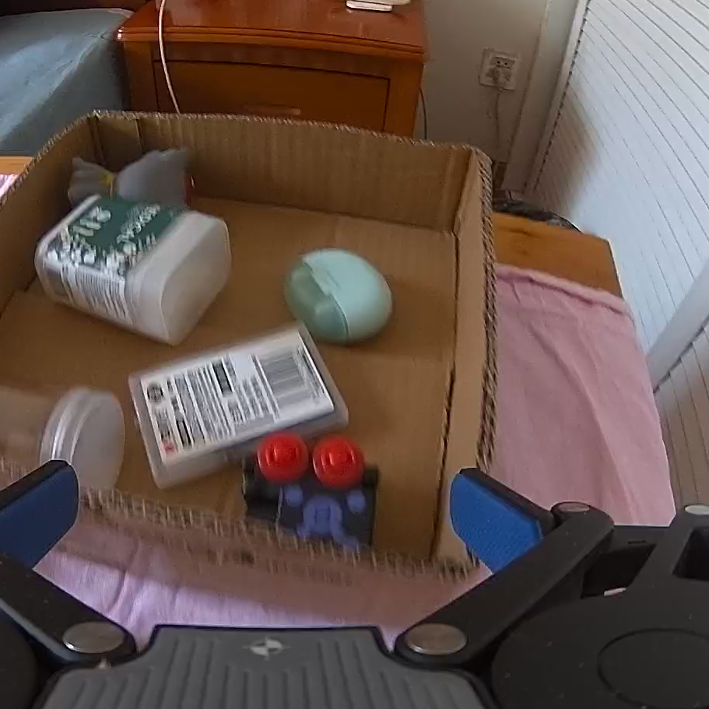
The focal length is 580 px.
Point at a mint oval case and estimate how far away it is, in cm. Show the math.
Location: (337, 296)
Endpoints: (300, 257), (377, 335)
Size in pixels = sqrt((377 - 300)**2 + (335 - 257)**2) = 110 px
Physical size ~ 5.7 cm
Depth = focal length * physical size / size in pixels = 580 * 5.7 / 110 = 30.1 cm
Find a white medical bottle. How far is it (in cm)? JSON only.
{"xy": [138, 269], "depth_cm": 26.0}
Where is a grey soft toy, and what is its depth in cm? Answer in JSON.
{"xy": [138, 176], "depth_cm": 32.4}
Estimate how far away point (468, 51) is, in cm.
108.9
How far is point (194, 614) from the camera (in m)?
0.219
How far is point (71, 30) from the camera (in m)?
0.855
